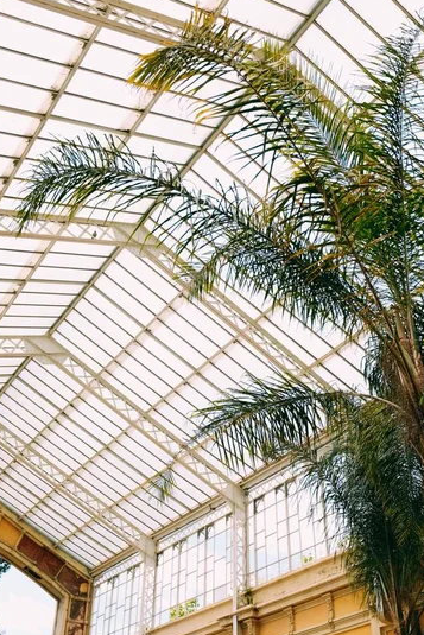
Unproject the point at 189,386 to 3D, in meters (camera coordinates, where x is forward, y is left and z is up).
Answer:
(21.68, 0.67, -2.06)

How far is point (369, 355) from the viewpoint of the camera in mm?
8825

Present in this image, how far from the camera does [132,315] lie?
20554mm

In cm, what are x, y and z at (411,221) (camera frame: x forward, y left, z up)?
(718, -196, 94)

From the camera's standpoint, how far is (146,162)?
1641 cm

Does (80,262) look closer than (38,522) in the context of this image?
Yes

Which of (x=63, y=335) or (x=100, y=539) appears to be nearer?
(x=63, y=335)

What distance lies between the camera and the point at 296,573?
1989 centimetres

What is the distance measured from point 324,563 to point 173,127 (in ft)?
38.1

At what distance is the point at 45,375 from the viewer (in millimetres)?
25247

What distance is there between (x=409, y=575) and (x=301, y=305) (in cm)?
608

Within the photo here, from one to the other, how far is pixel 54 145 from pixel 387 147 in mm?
9433

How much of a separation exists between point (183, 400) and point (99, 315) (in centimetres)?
368

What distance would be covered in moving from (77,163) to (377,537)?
26.6 feet

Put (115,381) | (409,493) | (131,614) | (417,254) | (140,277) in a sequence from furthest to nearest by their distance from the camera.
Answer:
1. (131,614)
2. (115,381)
3. (140,277)
4. (409,493)
5. (417,254)

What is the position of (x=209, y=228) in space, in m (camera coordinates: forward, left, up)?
(7.73, 0.03, 0.94)

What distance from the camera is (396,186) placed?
7105 mm

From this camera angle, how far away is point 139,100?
569 inches

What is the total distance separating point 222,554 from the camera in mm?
23926

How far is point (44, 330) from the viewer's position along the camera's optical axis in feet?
78.1

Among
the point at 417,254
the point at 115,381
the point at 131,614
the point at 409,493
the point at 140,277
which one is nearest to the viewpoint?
the point at 417,254

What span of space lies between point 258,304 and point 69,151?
10.9 metres

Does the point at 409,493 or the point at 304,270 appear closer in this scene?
the point at 304,270
